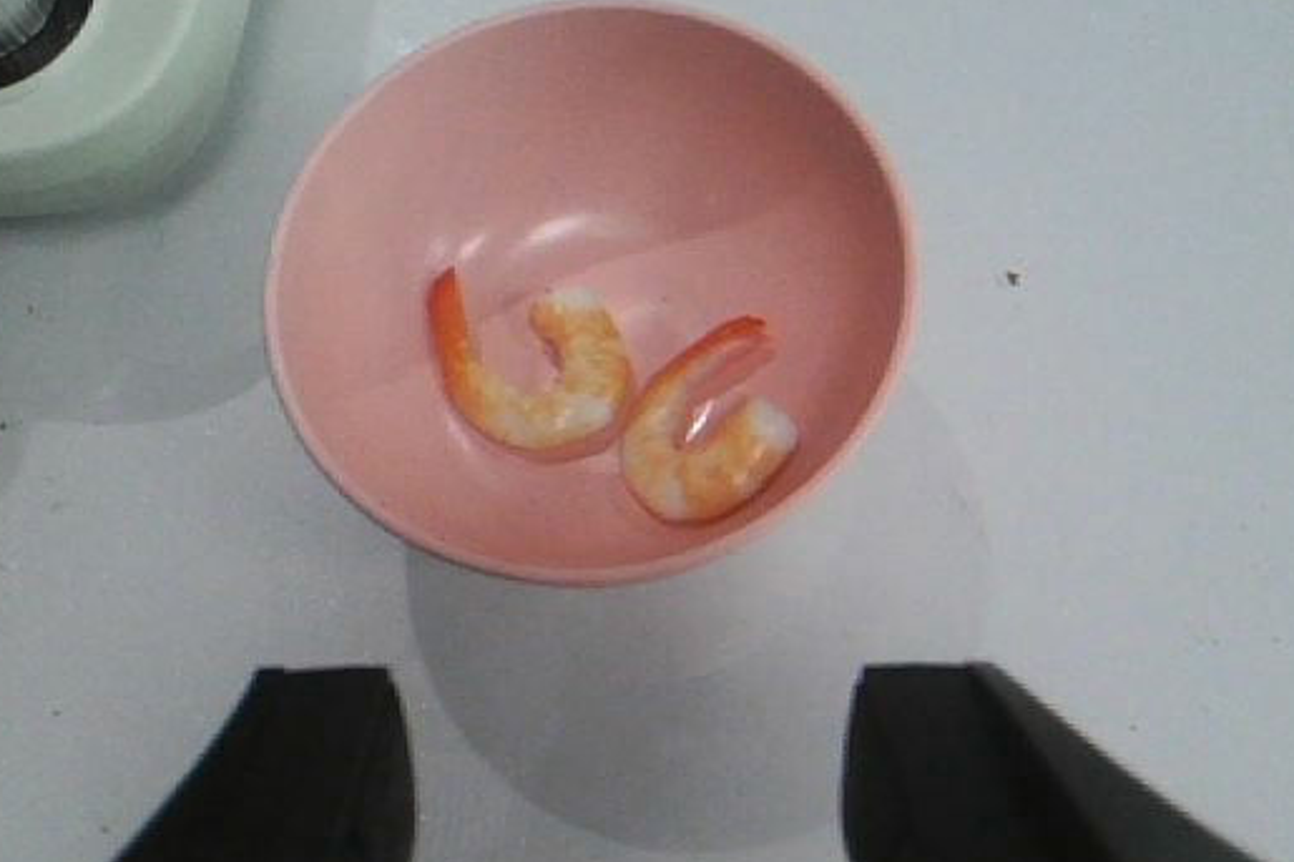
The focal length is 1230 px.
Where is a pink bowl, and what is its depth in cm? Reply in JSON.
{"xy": [636, 152], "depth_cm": 30.8}
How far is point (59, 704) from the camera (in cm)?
29.1
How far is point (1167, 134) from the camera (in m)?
0.326
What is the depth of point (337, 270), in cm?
28.0
